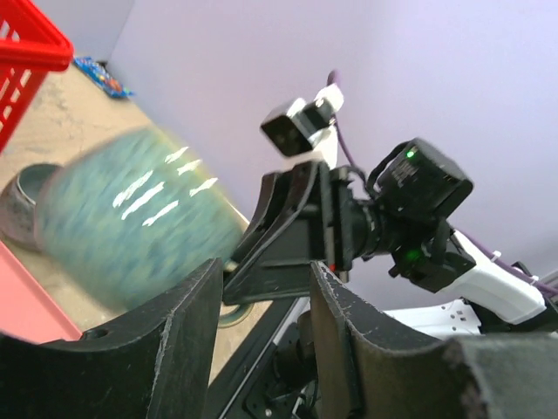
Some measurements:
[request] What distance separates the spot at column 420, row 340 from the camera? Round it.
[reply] 7 cm
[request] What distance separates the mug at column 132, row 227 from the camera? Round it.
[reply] 18 cm
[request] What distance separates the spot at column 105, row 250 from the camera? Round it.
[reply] 17 cm
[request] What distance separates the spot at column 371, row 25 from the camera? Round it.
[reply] 61 cm
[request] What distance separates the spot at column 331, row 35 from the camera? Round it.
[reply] 64 cm
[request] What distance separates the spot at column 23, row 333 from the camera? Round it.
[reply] 36 cm
